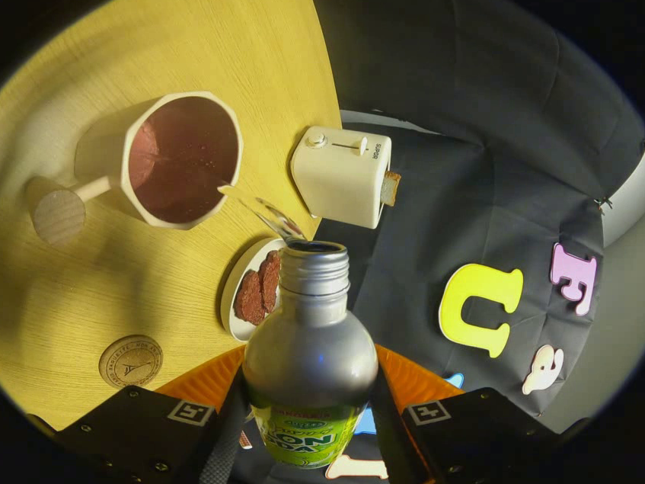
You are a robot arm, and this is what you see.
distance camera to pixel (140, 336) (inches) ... 7.8
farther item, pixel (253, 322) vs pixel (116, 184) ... pixel (253, 322)
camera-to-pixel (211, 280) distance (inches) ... 12.1
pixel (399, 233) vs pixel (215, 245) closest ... pixel (215, 245)
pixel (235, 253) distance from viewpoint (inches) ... 13.6
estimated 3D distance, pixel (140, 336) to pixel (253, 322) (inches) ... 8.1
